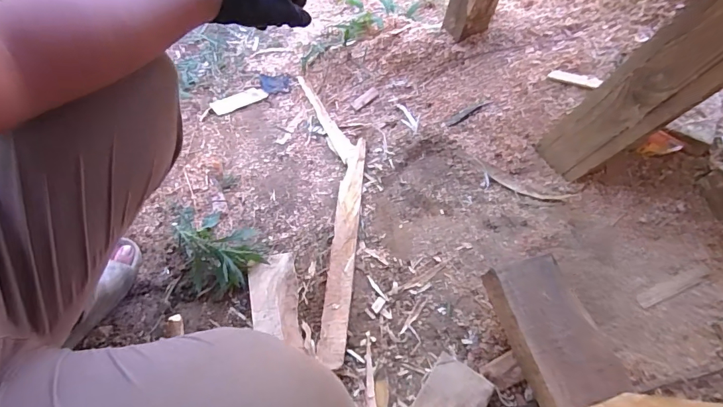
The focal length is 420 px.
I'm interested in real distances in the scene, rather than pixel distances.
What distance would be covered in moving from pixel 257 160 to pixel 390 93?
15.38 inches

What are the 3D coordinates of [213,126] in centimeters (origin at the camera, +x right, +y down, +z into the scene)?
(-38.8, -20.0, 106.9)

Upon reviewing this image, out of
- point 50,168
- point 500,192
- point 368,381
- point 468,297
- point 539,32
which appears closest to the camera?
point 50,168

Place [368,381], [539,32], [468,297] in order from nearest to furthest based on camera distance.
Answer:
[368,381] < [468,297] < [539,32]

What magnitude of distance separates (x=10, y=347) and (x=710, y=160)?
3.548 feet

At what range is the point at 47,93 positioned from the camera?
37.6 centimetres

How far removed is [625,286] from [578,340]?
0.202m

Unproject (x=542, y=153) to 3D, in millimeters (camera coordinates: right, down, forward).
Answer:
(381, -108, 937)

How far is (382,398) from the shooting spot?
0.700m

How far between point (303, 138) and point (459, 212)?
0.436 m

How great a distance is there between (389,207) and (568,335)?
0.408m

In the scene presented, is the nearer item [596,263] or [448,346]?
[448,346]

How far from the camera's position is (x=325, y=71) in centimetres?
117.3

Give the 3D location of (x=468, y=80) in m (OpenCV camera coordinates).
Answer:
(0.261, -0.305, 1.066)

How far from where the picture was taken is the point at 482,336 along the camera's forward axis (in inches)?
29.36

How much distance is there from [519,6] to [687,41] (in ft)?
2.771

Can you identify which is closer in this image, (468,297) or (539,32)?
(468,297)

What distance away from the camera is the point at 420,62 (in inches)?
43.48

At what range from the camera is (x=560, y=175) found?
2.956ft

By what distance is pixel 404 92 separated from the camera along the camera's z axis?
1109 millimetres

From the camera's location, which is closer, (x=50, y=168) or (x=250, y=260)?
(x=50, y=168)

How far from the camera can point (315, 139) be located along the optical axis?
1.078 m

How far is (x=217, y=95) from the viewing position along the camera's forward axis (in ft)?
3.853
